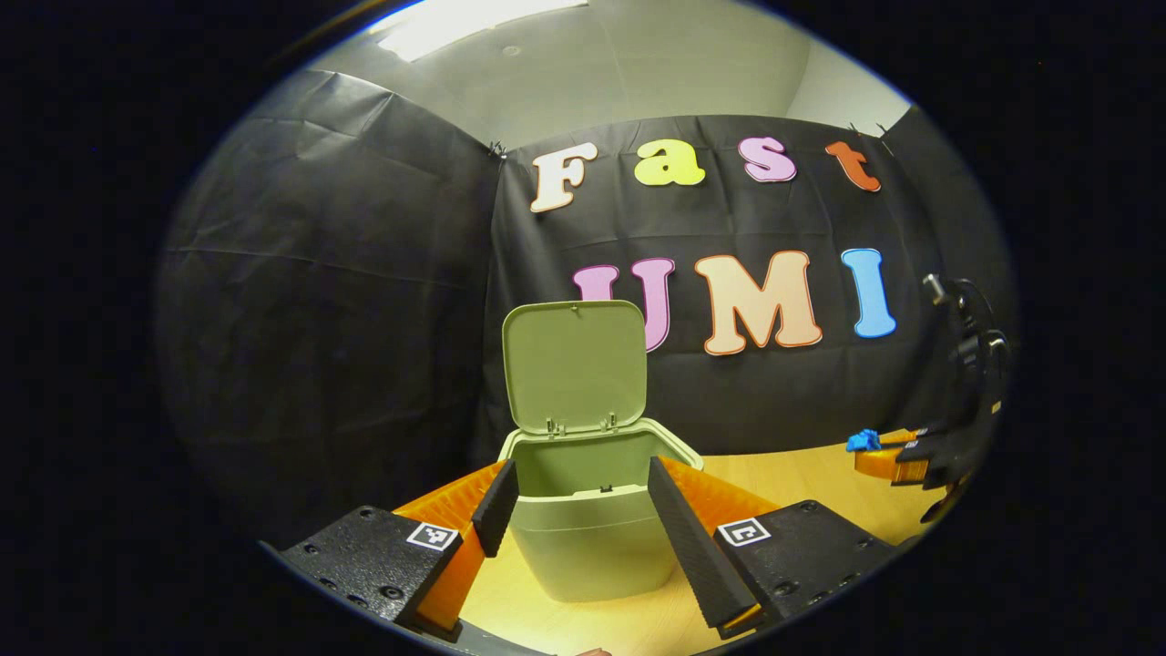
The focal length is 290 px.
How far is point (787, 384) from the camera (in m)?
0.618
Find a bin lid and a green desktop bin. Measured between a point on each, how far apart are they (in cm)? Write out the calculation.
Bin lid: pixel (572, 340), depth: about 37.2 cm
Green desktop bin: pixel (585, 440), depth: about 39.1 cm
Difference across the image: about 16.8 cm
Depth difference = 39.1 - 37.2 = 1.9 cm
Total distance = sqrt(difference across the image^2 + depth difference^2) = sqrt(16.8^2 + 1.9^2) = 16.9 cm
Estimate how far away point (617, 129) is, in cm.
82.3
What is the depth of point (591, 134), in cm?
86.1
